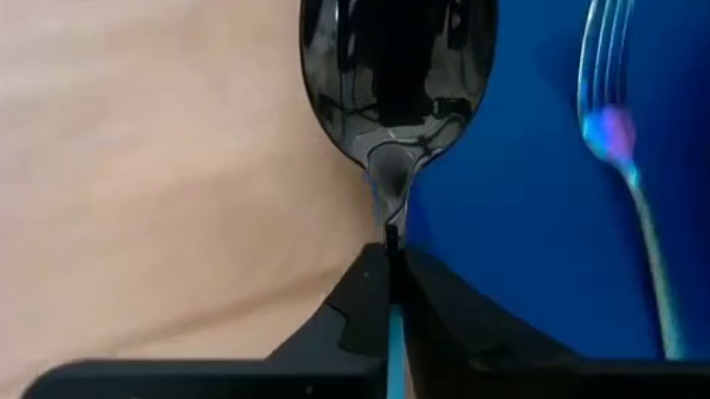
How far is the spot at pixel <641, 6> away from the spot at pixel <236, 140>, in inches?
7 in
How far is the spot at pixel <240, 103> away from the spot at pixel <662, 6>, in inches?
8 in
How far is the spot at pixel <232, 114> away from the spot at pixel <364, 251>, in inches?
4 in
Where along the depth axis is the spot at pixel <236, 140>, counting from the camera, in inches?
7 in
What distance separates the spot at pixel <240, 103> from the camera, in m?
0.17 m
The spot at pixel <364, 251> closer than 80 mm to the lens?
no
